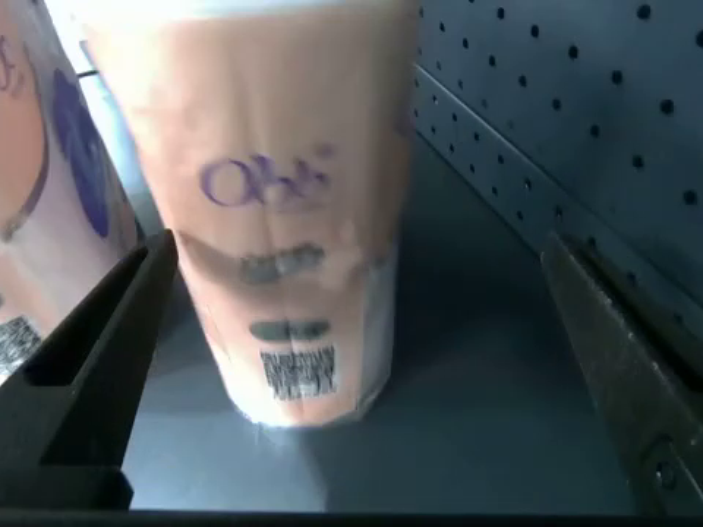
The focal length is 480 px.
distance camera pixel (629, 384)
[centimeters] Roughly is fine. Just the number.
Answer:
9
How much farther from the viewer is pixel (473, 151) than pixel (63, 384) (centimeters)? Roughly is fine. Just the number.
Answer:
23
What's the camera's distance to pixel (194, 246) (centimeters)? Roughly is fine. Just the number.
Answer:
13
What distance is pixel (30, 246) from the camera at (centimeters)? Roughly is fine. Just the number.
Answer:
16
Out of pixel (658, 232) and pixel (437, 308), which is closer in?
Answer:
pixel (658, 232)
How far is pixel (629, 384) away from pixel (194, 246) (centimeters)? Roughly is fine. Just the number.
Answer:
10
